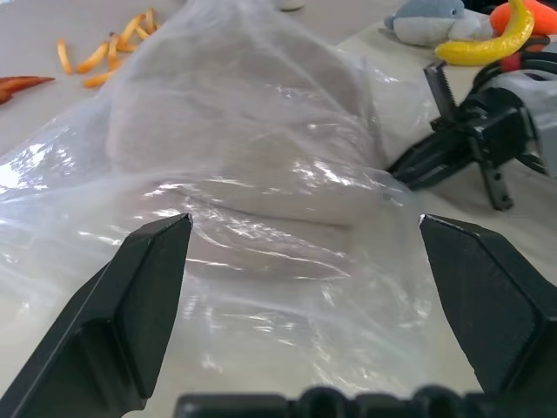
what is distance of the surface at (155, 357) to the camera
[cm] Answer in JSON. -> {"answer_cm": 7.3}
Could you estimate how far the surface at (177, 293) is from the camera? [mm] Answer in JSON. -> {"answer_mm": 90}
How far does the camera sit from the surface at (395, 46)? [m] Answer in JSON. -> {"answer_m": 0.430}
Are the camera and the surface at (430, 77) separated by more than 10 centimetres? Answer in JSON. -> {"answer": true}
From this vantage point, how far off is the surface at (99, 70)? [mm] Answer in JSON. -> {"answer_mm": 310}
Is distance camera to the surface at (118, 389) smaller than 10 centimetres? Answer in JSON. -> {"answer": true}
